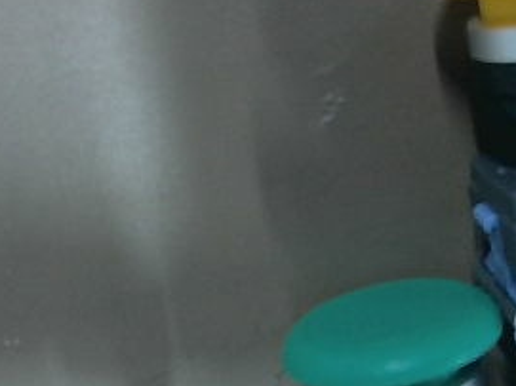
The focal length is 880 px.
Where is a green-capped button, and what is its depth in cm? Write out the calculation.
Location: (389, 335)
Opposite edges: (284, 357), (497, 314)
Apparent size = sqrt((497 - 284)^2 + (357 - 314)^2) = 217 px
Actual size: about 3.7 cm
Depth = focal length * actual size / apparent size = 880 * 3.7 / 217 = 15.0 cm
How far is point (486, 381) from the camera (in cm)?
15.4
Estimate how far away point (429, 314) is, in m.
0.152
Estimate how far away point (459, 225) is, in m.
0.174
